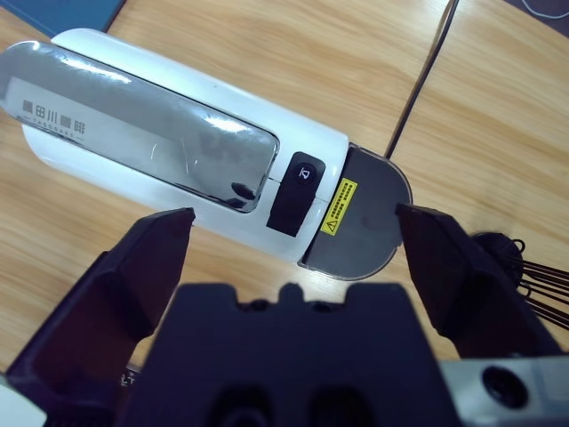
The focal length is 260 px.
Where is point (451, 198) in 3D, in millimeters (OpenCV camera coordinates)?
(227, -38, 376)

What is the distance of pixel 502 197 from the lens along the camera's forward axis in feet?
1.24

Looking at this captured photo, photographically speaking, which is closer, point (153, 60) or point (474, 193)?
point (153, 60)

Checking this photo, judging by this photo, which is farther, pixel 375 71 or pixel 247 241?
pixel 375 71

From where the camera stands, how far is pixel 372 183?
0.20m

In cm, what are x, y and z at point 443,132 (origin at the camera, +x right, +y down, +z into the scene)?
(21.1, -12.8, 36.6)

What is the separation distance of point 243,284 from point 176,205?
239 mm

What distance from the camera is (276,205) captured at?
153 millimetres

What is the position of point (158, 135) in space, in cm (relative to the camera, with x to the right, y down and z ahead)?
(-7.5, -5.0, 14.8)

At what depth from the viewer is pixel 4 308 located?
0.38 meters

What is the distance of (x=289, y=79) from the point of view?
0.36m

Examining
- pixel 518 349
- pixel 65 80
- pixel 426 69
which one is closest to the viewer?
pixel 518 349

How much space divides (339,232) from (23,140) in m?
0.46

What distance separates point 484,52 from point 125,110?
1.473 feet

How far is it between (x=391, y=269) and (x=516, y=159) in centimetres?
23.7

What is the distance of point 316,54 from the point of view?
35.5 centimetres

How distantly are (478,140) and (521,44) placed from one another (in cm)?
14.6

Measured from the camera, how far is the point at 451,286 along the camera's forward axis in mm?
85

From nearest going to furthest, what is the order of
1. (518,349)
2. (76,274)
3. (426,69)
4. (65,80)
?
(518,349) < (65,80) < (426,69) < (76,274)

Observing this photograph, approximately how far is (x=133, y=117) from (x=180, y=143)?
0.03 meters

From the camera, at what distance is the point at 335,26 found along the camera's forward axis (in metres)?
0.35

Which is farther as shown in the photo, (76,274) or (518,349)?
(76,274)

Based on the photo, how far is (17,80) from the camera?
0.14m
